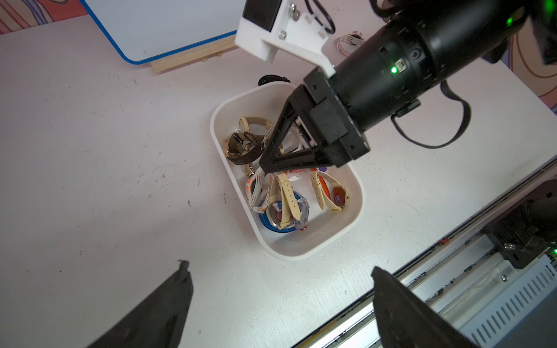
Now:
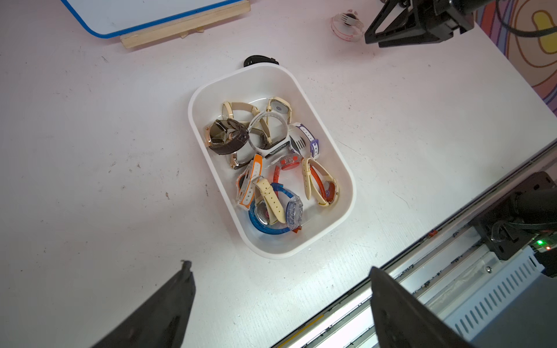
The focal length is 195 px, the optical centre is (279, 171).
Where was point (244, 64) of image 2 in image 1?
[258, 83]
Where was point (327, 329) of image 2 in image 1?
[341, 335]
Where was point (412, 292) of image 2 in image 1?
[424, 300]
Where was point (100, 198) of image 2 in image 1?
[129, 205]
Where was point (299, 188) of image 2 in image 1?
[311, 196]
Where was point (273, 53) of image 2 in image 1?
[284, 73]
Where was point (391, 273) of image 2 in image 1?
[403, 280]
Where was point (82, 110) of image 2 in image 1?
[115, 127]
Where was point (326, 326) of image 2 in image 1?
[340, 332]
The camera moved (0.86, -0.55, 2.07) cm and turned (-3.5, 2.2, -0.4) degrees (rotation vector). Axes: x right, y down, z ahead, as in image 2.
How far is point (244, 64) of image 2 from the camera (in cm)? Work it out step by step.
Match in image 1: (258, 83)
Lens distortion: small, but non-square pixels can throw off triangulation
Estimated depth: about 34.8 cm
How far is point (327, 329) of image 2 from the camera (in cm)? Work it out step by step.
Match in image 1: (341, 335)
Lens distortion: small, but non-square pixels can throw off triangulation
Estimated depth: about 26.9 cm
